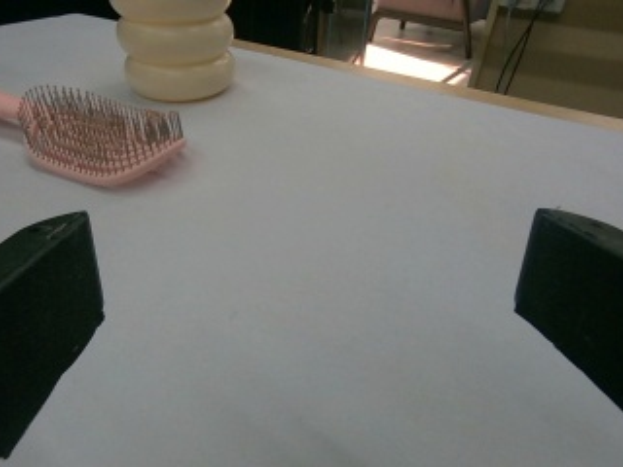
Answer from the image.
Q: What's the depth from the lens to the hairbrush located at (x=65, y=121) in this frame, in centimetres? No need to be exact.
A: 28
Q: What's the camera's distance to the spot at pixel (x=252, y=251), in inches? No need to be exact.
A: 8
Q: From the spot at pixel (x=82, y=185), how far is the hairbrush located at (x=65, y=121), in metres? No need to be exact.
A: 0.06
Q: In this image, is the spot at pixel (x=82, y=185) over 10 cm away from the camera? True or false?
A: True.
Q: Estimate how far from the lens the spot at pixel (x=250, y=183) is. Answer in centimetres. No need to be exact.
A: 27
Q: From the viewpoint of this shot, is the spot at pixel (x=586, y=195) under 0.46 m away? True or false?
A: True.
